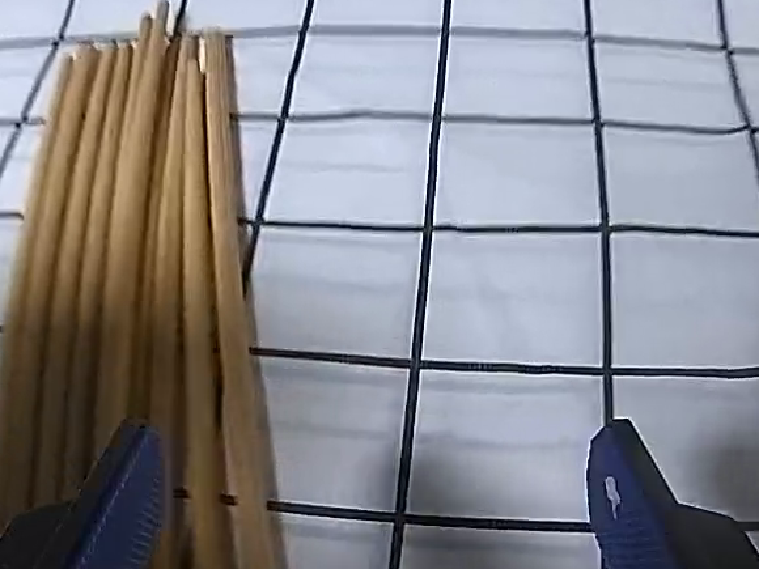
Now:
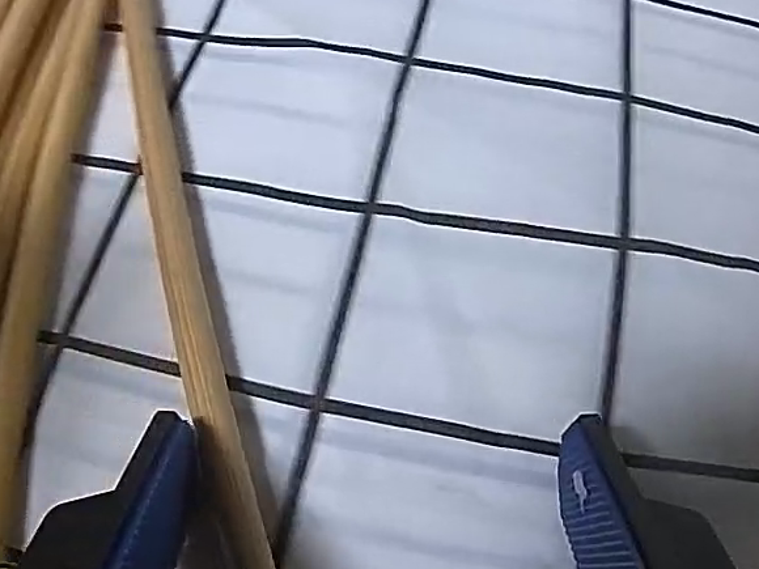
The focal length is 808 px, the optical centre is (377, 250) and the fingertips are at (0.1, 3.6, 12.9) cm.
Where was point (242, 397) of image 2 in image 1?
[363, 368]
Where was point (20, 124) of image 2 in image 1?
[161, 199]
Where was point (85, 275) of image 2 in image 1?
[236, 303]
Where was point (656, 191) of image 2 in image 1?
[625, 188]
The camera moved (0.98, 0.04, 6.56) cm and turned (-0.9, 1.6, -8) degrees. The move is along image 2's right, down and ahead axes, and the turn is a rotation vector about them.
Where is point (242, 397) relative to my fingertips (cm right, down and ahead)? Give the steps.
Match in image 1: (363, 368)
Lens distortion: small
With the camera's turn undone = (363, 368) rotated by (0.9, -1.6, 8) degrees = (325, 351)
Disparity in x = 325 - 242 = 83 px
Pixels from centre = 325 - 377 = -52 px
Depth = (focal length * move right - pixels from centre * move ahead) / disparity = (808 * 0.98 - (-52) * 6.56) / 83 = (791.84 - (-341.12)) / 83 = 1132.96 / 83 = 13.7 cm
Right of the camera = (x - centre x) * depth / focal length = (242 - 377) * 13.7 / 808 = -2.3 cm
Down from the camera = (y - centre y) * depth / focal length = (397 - 250) * 13.7 / 808 = 2.5 cm
From the fingertips = (right, down, depth) - fingertips = (-2.3, 2.5, 13.7) - (0.1, 3.6, 12.9) = (-2.4, -1.1, 0.8) cm
Between the fingers? maybe
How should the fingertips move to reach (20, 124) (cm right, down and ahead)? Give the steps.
Match in image 1: (161, 199)
Lens distortion: too large to triangulate
Depth by eye ≈ 15.9 cm
Right of the camera ≈ -7.6 cm
Down from the camera ≈ -2.7 cm
From the fingertips = (right, down, depth) - fingertips = (-7.6, -2.7, 15.9) - (0.1, 3.6, 12.9) = (-7.7, -6.3, 3.0) cm
Between the fingers? no
